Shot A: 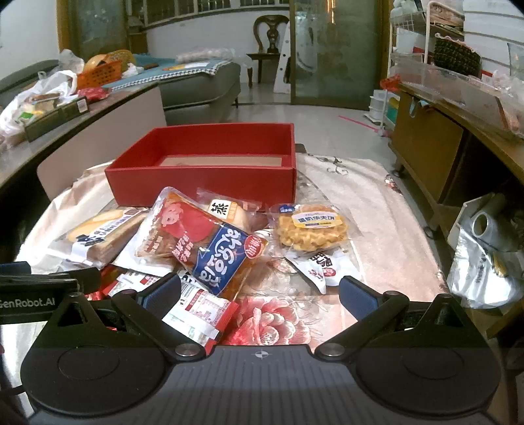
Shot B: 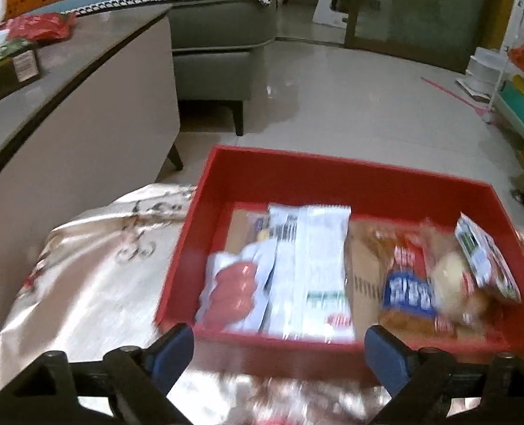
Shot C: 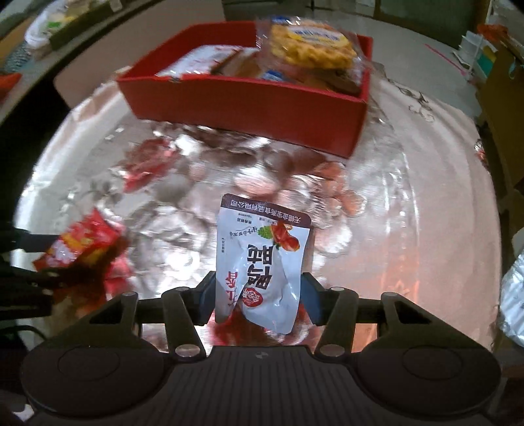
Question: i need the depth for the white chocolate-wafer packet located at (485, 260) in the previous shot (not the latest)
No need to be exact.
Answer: 224 mm

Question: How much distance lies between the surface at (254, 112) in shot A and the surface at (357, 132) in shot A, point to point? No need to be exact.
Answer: 738 mm

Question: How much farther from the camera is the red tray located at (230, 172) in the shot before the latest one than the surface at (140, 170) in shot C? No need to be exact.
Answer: 92 mm

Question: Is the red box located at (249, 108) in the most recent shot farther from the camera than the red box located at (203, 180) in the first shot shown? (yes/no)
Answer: no

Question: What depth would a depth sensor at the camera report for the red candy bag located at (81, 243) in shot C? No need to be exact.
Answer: 187 mm

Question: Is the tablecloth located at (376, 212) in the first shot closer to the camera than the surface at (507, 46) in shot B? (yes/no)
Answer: yes

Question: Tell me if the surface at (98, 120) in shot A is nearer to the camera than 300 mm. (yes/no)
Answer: no

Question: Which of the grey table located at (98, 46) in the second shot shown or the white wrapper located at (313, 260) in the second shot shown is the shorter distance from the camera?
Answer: the white wrapper

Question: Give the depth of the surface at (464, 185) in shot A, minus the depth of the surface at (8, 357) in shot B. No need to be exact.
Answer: 298 mm

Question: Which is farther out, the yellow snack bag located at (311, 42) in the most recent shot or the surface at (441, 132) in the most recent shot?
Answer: the surface at (441, 132) in the most recent shot

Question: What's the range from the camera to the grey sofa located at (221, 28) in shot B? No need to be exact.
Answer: 695 mm

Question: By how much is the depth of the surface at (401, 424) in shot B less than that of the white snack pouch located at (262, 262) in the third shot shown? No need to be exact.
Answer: 86 mm

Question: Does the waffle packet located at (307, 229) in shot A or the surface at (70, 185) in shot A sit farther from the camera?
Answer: the surface at (70, 185) in shot A

